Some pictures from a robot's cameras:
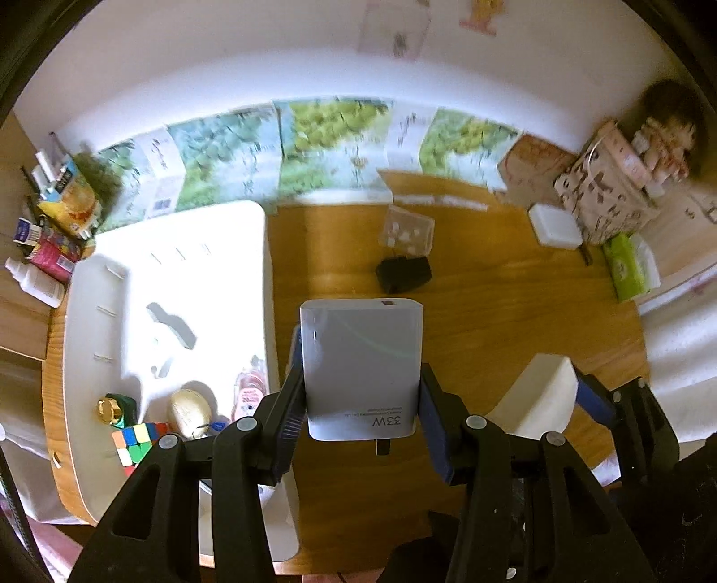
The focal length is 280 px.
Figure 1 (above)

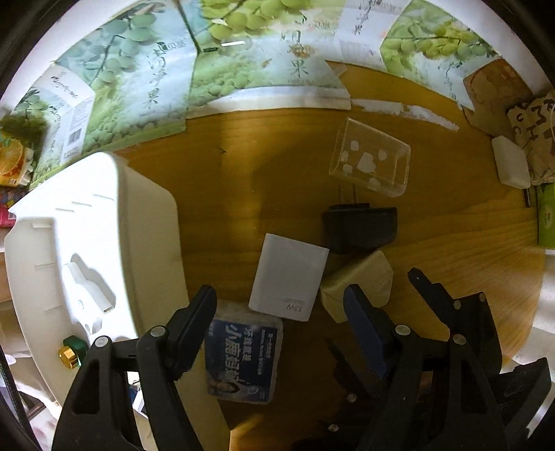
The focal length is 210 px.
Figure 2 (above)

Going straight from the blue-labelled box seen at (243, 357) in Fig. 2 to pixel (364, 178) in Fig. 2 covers 17 centimetres.
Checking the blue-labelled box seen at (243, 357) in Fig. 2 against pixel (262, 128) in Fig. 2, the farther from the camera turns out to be pixel (262, 128) in Fig. 2.
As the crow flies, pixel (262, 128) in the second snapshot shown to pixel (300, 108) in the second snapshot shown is 4 centimetres.
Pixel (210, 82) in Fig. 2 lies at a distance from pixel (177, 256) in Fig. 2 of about 17 centimetres.
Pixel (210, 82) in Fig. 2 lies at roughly 16 centimetres from the camera.
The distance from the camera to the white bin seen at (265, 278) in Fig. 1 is 22 centimetres.
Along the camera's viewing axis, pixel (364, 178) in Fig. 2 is 17 centimetres out.
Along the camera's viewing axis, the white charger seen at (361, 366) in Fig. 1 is 10 centimetres out.
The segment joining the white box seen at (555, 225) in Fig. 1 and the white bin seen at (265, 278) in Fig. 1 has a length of 44 centimetres.
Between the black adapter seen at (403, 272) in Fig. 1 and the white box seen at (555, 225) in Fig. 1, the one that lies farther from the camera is the white box.
